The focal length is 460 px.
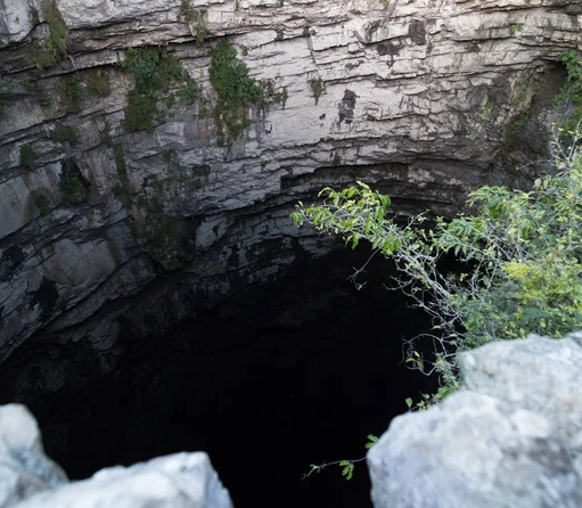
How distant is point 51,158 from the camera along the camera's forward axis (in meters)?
6.34

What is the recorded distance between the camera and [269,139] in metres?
7.64

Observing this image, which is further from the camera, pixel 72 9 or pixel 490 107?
pixel 490 107

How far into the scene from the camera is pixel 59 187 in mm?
6528

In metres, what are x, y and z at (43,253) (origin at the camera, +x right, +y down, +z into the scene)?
(-3.52, -0.01, 6.75)

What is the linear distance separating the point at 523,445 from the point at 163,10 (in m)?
6.30

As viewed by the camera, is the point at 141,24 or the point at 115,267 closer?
the point at 141,24

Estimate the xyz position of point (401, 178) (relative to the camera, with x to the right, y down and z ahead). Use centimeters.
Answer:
(207, -141, 857)

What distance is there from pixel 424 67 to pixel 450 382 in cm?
569

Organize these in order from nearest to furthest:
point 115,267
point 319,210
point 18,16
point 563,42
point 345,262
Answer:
point 319,210 < point 18,16 < point 563,42 < point 115,267 < point 345,262

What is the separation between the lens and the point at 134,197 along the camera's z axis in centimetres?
738

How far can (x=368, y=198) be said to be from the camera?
319 cm

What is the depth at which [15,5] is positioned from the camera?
208 inches

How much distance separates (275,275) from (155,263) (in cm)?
268

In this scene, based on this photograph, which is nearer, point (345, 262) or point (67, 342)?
point (67, 342)

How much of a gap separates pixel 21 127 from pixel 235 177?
3.13 metres

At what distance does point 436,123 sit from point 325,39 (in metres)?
2.29

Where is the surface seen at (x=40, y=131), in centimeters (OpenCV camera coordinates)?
(-321, -157, 609)

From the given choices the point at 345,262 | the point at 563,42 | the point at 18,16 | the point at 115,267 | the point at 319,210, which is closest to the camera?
the point at 319,210

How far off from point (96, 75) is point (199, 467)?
612 cm

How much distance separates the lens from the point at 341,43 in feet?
22.4

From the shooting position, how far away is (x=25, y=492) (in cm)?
149

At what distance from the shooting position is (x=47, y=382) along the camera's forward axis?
25.1ft
